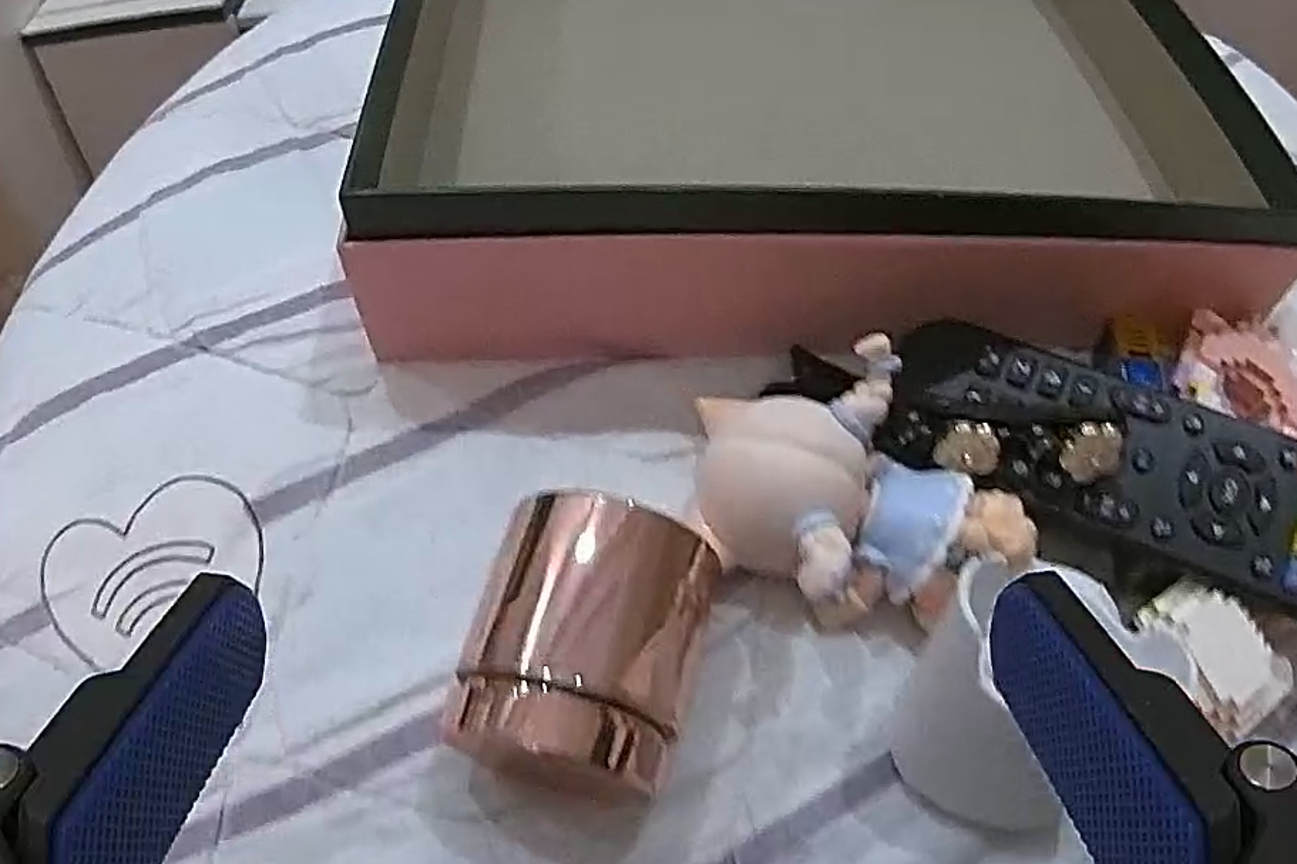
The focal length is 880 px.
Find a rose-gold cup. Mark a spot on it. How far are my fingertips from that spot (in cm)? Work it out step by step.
Where the fingertips would meet: at (617, 557), depth ≈ 13.1 cm
Rose-gold cup: at (597, 601), depth ≈ 15.6 cm
Forward = object depth − fingertip depth = 15.6 − 13.1 = 2.5 cm
Right of the fingertips ≈ -0.4 cm
Down from the fingertips ≈ 1.5 cm
Distance = √(forward² + right² + down²) = √(2.5² + (-0.4)² + 1.5²) = 2.9 cm
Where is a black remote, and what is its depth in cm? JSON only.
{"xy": [1269, 518], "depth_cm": 16.5}
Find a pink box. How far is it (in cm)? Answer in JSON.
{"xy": [699, 87], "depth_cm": 30.5}
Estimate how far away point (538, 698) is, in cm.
14.5
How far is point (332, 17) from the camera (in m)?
0.33
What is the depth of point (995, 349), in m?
0.21
